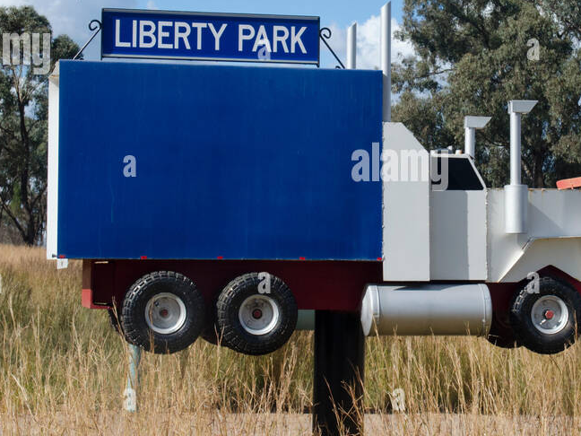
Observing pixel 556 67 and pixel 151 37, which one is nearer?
pixel 151 37

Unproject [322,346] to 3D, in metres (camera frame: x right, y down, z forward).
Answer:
(0.14, 0.57, 4.40)

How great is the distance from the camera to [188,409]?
5810 millimetres

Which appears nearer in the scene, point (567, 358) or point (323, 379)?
point (323, 379)

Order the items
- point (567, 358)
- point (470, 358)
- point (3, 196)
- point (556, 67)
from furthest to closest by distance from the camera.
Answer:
point (3, 196)
point (556, 67)
point (567, 358)
point (470, 358)

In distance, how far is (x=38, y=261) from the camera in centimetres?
2153

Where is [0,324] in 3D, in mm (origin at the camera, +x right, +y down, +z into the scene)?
(-4116, 1518, 14609)

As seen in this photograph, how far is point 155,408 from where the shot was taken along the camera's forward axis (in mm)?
5680

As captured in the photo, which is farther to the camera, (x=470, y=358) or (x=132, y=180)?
(x=470, y=358)

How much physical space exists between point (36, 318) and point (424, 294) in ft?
32.6

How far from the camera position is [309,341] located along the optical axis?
32.0 ft

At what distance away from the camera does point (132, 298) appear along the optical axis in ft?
10.2

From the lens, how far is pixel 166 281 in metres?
3.13

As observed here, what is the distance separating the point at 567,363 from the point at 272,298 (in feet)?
24.9

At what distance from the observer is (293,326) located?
3.18 metres

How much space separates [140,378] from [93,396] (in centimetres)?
62

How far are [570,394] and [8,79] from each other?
38.1m

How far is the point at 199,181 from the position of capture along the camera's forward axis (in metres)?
3.08

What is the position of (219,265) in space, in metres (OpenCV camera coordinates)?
(-0.23, 0.15, 3.20)

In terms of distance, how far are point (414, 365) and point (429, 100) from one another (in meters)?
32.5

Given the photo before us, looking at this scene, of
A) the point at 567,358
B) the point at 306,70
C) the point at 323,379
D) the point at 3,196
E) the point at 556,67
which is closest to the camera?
the point at 306,70

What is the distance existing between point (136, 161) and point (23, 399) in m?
4.16

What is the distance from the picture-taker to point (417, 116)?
39266 mm
